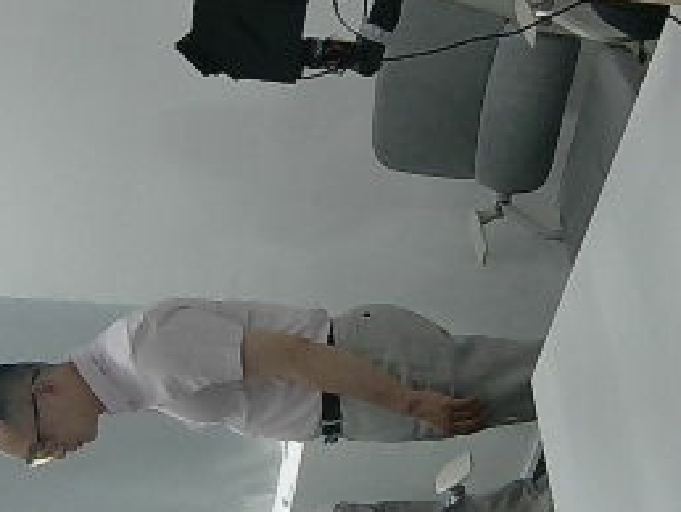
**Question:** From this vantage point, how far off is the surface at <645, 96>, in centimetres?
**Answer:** 144.8 centimetres.

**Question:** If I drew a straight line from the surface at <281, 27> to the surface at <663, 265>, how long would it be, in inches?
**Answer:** 19.8 inches.

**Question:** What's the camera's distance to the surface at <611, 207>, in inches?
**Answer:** 60.8 inches.

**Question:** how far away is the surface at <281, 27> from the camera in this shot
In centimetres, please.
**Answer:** 129.0 centimetres.

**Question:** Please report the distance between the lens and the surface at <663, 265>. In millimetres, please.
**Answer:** 1365 millimetres.

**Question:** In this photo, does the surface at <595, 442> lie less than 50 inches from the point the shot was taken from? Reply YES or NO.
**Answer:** NO.

